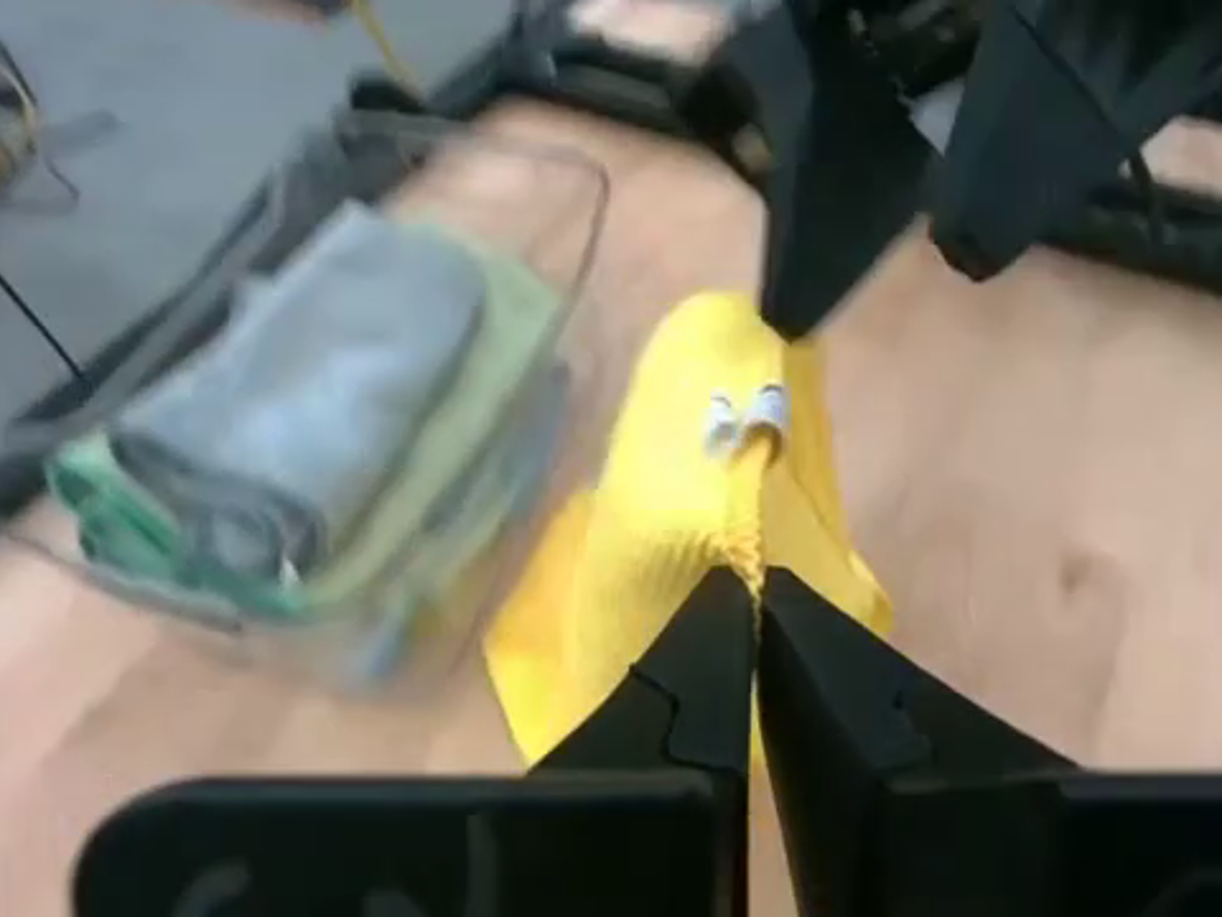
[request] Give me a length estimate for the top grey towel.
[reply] Approx. 17.4cm.
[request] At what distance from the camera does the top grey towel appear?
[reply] Approx. 30.6cm.
